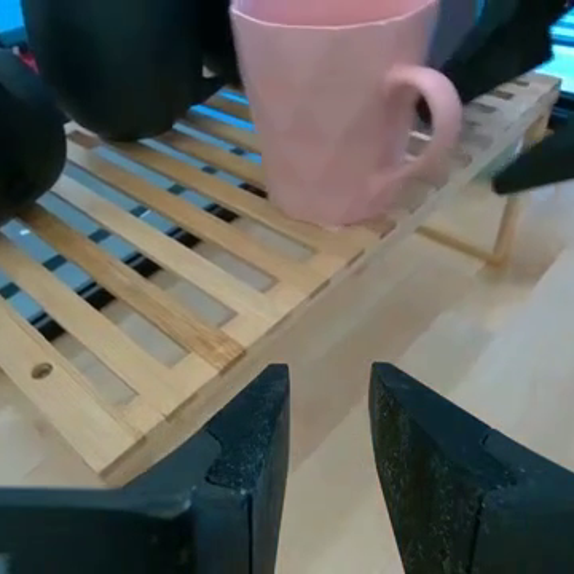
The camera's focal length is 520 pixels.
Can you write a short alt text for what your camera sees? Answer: A robot's black gripper faces a slatted wooden rack holding a pink mug and dark rounded objects.
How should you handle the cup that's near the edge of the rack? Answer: Grip it gently but securely by its handle or side, and keep it upright so that it doesn't tip off the edge.
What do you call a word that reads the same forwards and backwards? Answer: It's called a palindrome, and 'level' is one example.
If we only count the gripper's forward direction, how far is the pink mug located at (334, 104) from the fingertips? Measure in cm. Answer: 12.7
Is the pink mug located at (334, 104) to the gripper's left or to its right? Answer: right
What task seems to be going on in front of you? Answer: A mug seems to be getting placed on or taken from a slatted wooden rack that also holds some dark items.
